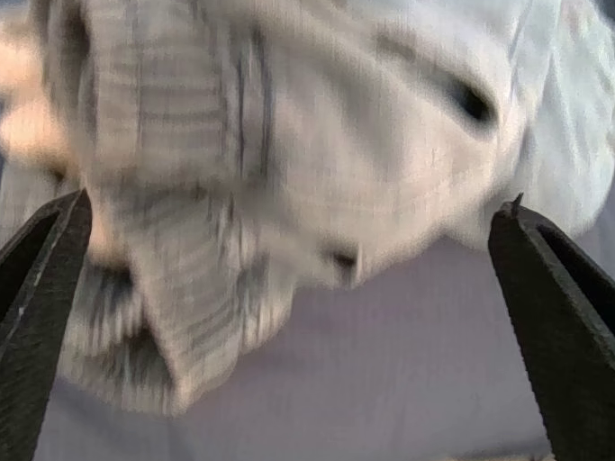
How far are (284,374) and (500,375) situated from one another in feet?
0.575

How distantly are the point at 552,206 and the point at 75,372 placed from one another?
0.282 metres

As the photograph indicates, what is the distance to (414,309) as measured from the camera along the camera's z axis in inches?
14.27

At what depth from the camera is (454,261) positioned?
0.376 metres

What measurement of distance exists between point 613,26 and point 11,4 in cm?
47.2

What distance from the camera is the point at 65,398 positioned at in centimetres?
24.2

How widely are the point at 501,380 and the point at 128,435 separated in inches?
10.32

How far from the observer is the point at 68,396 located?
0.243 meters

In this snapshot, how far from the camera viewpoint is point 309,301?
0.321 m

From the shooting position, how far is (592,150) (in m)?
0.417

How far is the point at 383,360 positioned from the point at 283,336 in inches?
2.90

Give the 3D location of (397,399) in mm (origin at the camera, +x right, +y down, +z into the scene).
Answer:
(53, 102, 364)

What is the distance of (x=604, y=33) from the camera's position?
46.2 cm

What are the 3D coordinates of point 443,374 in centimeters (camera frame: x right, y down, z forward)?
(8.5, 9.1, 38.2)

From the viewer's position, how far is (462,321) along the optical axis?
384mm

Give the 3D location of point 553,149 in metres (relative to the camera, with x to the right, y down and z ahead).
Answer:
(0.147, -0.049, 0.372)

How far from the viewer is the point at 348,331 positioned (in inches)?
13.29

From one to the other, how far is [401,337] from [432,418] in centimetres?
6.9
